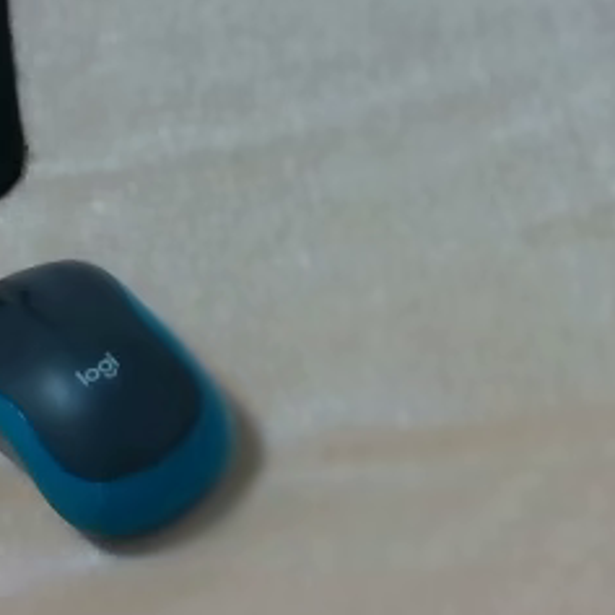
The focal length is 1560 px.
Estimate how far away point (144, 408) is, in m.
0.39
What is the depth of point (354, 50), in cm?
53.4
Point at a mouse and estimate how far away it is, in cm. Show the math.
Position in the image: (55, 359)
Opposite edges: (16, 466), (162, 322)
Apparent size = sqrt((162 - 16)^2 + (466 - 322)^2) = 205 px
Physical size: about 5.3 cm
Depth = focal length * physical size / apparent size = 1560 * 5.3 / 205 = 40.3 cm
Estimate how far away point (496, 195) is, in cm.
48.4
